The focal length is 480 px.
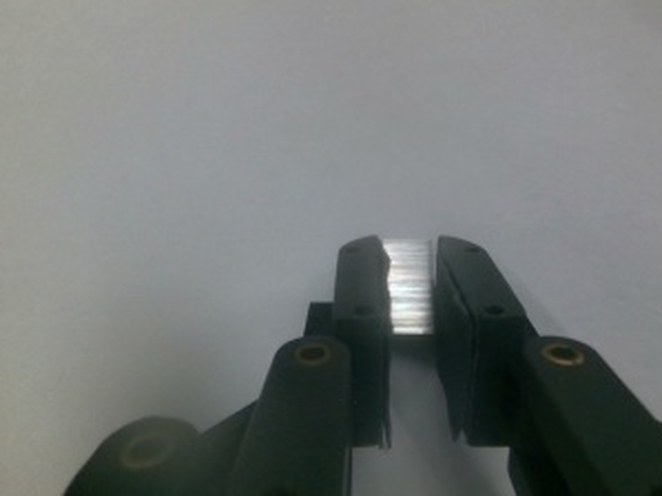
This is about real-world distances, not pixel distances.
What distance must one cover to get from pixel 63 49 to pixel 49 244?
0.085 m

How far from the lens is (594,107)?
0.462 feet

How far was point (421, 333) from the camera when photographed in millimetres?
90

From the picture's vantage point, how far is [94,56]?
0.572ft

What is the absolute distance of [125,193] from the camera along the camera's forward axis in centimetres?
14.0

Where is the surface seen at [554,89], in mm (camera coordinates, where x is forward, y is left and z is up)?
(146, -70, 50)

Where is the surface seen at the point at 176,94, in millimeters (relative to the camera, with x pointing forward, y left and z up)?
(160, 50, 50)

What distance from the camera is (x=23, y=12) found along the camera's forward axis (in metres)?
0.192

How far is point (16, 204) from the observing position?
14.2 cm

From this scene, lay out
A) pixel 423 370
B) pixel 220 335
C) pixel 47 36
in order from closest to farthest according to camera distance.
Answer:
pixel 423 370 < pixel 220 335 < pixel 47 36

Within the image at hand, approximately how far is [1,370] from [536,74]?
17.0 centimetres

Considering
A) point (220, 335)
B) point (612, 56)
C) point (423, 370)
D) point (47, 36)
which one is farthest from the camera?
point (47, 36)

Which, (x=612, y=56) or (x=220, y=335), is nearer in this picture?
(x=220, y=335)

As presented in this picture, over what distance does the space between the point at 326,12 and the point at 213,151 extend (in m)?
0.074

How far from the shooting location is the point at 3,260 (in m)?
0.133

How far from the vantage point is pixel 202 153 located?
14.5 cm

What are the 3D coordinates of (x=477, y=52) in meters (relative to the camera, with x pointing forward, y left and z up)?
(0.158, -0.049, 0.066)

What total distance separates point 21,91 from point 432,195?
0.142 m

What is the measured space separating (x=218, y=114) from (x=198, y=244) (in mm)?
48

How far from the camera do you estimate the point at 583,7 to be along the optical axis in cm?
16.6

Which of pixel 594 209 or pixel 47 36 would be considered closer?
pixel 594 209

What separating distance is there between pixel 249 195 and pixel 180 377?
51 mm
